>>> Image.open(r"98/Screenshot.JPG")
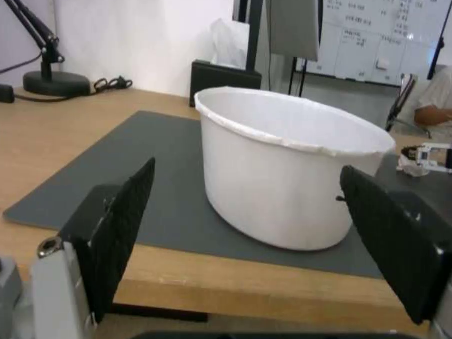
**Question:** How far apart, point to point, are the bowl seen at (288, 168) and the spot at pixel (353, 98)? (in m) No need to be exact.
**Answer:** Approximately 3.25 metres

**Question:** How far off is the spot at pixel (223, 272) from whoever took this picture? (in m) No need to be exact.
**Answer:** Approximately 0.22 metres

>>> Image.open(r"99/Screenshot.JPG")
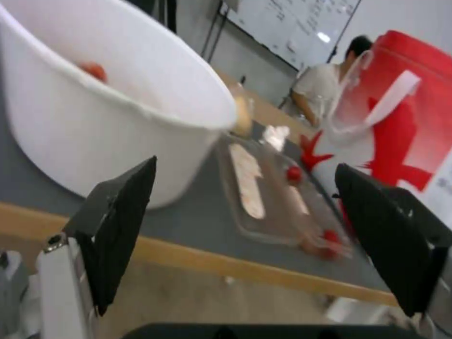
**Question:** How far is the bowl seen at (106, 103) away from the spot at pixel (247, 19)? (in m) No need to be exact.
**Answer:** Approximately 2.89 metres

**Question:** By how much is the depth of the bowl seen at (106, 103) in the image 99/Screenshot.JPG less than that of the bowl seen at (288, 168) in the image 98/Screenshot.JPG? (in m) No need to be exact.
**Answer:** 0.05 metres

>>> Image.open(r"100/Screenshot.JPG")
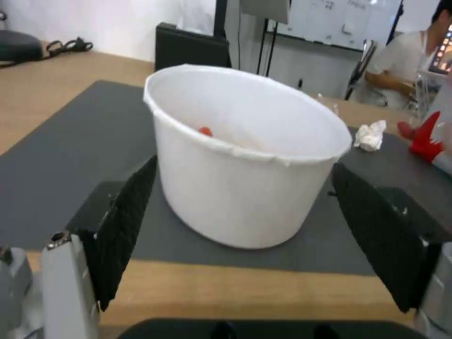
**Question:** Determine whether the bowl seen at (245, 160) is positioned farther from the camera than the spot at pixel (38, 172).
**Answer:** No

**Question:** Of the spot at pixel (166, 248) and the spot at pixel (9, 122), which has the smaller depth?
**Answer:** The spot at pixel (166, 248)

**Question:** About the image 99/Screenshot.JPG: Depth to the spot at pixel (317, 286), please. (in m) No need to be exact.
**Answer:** Approximately 0.33 metres

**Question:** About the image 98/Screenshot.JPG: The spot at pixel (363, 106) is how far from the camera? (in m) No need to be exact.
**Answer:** Approximately 3.03 metres

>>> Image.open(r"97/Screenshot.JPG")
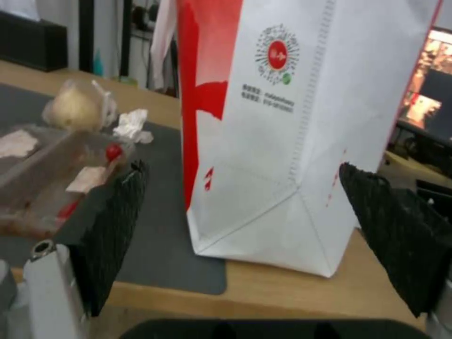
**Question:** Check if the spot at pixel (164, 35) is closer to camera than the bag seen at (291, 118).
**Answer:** No

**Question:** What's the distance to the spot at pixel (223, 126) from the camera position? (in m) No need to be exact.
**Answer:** Approximately 0.26 metres

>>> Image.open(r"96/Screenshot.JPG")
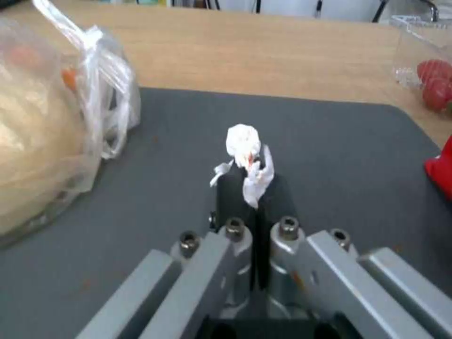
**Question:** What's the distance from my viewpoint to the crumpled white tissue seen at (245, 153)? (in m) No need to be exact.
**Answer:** Approximately 0.13 metres

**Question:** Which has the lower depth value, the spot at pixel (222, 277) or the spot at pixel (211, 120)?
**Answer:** The spot at pixel (222, 277)

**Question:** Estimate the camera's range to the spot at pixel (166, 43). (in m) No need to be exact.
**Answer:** Approximately 0.29 metres

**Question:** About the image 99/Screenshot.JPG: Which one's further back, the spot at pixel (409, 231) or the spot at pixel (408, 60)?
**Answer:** The spot at pixel (408, 60)

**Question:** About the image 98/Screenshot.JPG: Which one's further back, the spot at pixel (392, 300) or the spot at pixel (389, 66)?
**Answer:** The spot at pixel (389, 66)

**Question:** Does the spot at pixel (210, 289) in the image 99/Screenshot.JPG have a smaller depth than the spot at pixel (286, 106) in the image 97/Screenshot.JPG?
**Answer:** No

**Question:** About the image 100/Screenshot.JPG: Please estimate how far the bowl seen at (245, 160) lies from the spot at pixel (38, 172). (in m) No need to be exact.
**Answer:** Approximately 0.25 metres

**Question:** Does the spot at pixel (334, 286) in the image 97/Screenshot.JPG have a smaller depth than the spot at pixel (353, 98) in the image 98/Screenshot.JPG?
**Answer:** Yes

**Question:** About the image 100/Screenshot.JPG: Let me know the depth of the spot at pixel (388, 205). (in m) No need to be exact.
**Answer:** Approximately 0.09 metres

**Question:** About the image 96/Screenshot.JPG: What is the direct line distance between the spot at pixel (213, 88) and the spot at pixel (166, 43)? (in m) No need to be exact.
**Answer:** Approximately 0.10 metres

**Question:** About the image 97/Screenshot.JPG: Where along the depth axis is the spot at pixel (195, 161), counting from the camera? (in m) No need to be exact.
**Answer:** Approximately 0.28 metres

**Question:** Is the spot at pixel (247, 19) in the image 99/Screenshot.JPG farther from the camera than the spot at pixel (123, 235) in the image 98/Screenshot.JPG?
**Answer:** Yes

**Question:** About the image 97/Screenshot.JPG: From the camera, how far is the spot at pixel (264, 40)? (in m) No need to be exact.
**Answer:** Approximately 0.24 metres

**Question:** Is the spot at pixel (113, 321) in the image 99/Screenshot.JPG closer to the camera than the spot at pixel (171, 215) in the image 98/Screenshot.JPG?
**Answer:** No

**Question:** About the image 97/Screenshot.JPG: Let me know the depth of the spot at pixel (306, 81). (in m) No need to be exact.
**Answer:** Approximately 0.25 metres

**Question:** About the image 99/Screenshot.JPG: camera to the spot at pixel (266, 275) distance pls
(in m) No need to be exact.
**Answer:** Approximately 0.29 metres

